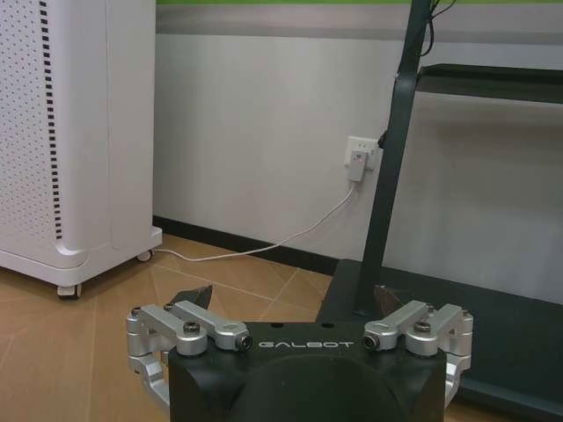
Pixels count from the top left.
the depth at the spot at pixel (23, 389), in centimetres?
about 56.4 centimetres
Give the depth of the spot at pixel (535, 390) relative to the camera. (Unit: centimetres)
about 56.5 centimetres
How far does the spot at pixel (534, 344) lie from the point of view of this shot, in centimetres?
about 69.2 centimetres
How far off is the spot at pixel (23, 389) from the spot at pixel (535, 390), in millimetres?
about 847 millimetres
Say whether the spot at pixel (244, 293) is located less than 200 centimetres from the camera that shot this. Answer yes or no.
yes
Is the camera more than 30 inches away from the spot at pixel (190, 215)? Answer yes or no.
yes
